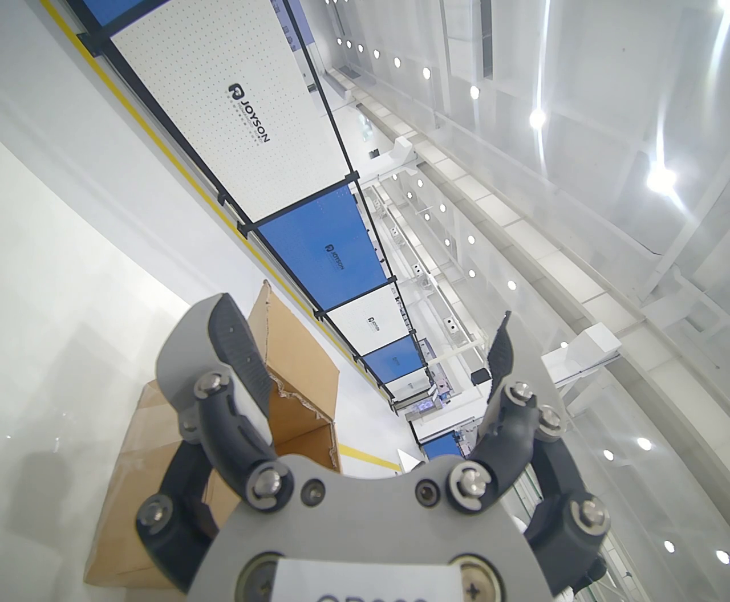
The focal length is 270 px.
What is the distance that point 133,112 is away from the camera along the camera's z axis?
1602mm

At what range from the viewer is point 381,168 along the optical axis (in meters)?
10.117

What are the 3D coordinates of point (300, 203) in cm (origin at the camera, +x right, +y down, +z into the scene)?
(-65.6, -88.3, 245.8)

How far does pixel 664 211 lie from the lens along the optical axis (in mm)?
5319

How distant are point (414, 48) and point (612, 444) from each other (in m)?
13.862

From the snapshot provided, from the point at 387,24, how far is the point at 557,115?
7.587 m

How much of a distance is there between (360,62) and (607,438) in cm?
1654.8

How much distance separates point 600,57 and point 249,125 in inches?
291.61

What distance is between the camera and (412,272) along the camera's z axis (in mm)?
9997

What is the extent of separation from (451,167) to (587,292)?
607.8 centimetres

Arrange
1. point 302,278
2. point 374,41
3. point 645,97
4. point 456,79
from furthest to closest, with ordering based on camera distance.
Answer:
point 374,41 → point 456,79 → point 645,97 → point 302,278

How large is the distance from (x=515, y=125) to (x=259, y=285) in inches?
341.22

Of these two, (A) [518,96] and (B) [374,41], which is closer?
(A) [518,96]

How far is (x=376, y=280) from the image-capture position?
3.447m

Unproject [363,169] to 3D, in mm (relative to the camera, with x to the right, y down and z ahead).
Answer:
(-340, -4966, 10181)

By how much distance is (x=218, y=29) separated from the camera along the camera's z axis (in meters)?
1.502

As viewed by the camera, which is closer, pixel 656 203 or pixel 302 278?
pixel 302 278

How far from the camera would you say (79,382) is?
30.2 centimetres

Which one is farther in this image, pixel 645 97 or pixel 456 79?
pixel 456 79

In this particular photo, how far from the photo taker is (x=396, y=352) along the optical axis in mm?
4903

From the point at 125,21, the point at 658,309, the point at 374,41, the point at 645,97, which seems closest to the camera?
the point at 125,21

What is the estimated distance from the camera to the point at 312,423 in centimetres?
55.3

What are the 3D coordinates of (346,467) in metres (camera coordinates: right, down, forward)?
(-0.245, 1.562, 2.504)
